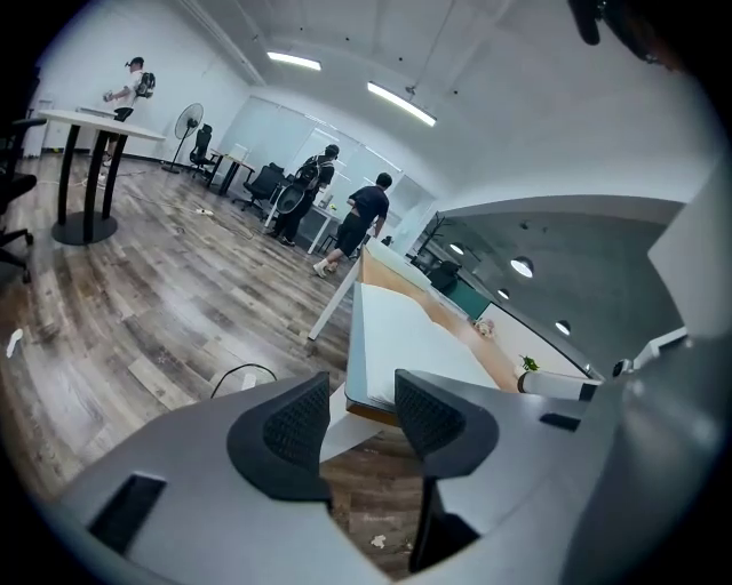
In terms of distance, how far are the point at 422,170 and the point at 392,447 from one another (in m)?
4.406

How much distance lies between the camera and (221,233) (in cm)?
160.6

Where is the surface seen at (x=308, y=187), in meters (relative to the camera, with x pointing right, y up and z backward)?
(-0.825, 1.480, -2.255)

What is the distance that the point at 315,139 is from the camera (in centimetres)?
305.6

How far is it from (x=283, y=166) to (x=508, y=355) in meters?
4.753

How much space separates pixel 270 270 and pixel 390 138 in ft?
12.066

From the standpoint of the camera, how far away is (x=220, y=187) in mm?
2798

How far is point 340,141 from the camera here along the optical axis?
3093 millimetres

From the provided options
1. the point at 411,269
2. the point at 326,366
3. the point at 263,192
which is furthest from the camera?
the point at 263,192

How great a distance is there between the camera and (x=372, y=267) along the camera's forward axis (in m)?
0.508

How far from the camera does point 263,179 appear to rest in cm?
297.0

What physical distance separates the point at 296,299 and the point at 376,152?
3590 millimetres

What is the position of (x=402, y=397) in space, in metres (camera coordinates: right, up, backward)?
(0.023, -0.068, -0.098)

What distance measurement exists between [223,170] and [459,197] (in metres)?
5.096

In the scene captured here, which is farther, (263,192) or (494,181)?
(263,192)

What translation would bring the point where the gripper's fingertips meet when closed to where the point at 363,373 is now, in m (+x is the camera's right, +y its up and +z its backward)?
(-0.009, -0.005, -0.003)

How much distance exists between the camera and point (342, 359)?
45.80 inches

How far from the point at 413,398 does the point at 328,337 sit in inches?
50.52

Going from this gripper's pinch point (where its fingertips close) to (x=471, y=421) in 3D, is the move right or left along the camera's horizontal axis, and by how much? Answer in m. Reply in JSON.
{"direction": "right", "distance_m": 0.031}

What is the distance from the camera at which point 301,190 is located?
2.252 m

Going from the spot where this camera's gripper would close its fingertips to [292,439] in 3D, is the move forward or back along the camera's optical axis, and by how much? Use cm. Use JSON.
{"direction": "back", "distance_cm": 4.4}

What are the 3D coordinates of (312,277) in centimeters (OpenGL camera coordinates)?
(-65.3, 15.1, -211.9)

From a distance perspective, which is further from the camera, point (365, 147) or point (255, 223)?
point (365, 147)

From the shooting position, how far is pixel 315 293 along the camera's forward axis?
1798mm

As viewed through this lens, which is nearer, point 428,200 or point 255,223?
point 255,223

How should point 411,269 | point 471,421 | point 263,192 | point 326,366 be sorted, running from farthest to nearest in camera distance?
point 263,192, point 326,366, point 411,269, point 471,421

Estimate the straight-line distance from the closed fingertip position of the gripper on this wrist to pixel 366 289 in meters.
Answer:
0.161
